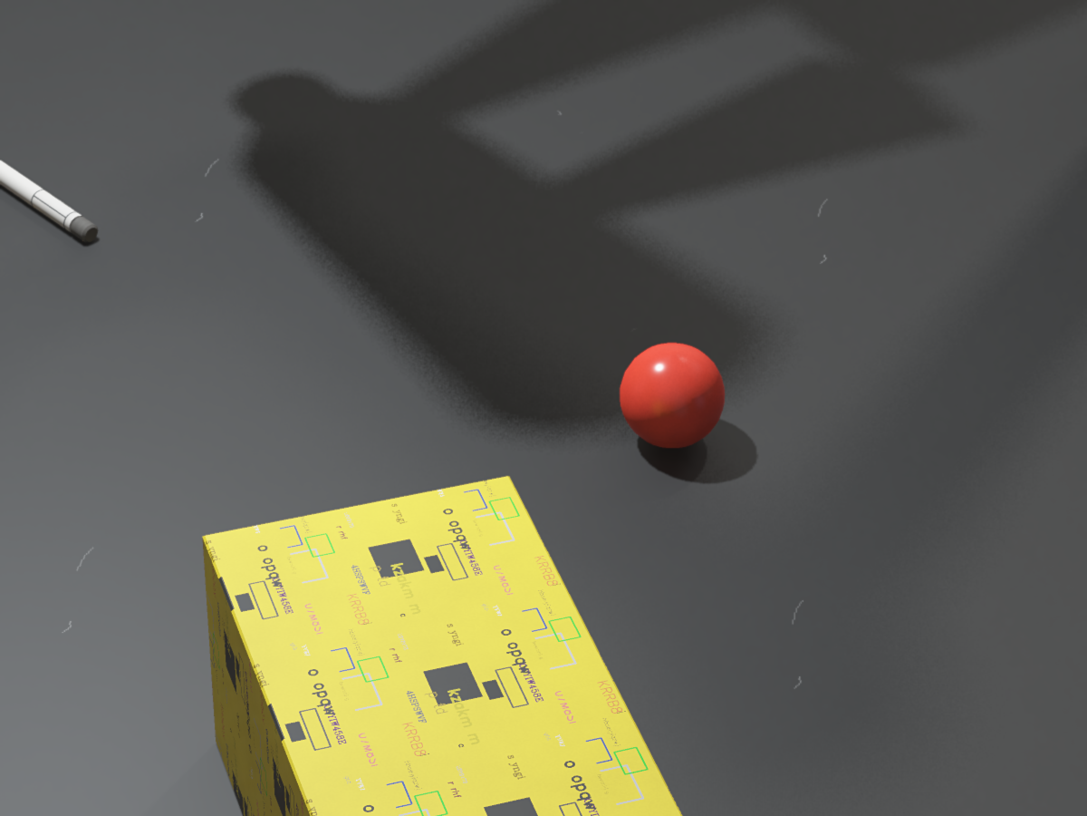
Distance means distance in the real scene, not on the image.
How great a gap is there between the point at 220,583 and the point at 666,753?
0.187 meters

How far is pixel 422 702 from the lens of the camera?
1110mm

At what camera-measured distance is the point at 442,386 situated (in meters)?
1.410

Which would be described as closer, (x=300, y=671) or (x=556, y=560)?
(x=300, y=671)

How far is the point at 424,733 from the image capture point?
1.097m

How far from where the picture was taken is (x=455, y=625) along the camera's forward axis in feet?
3.741

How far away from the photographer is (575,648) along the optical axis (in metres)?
1.131

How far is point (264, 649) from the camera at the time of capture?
112.9 cm

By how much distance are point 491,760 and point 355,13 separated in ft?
2.114

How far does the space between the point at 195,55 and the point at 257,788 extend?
0.550m

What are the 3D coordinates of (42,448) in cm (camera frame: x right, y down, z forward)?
(-20.5, 1.6, 137.4)

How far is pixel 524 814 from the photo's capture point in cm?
106.8

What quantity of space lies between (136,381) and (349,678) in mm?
327

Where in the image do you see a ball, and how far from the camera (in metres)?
(672, 395), 1.350 metres

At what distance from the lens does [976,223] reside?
1.511 m

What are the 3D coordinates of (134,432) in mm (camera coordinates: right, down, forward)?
(-168, 10, 1383)

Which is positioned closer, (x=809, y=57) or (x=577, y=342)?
(x=577, y=342)
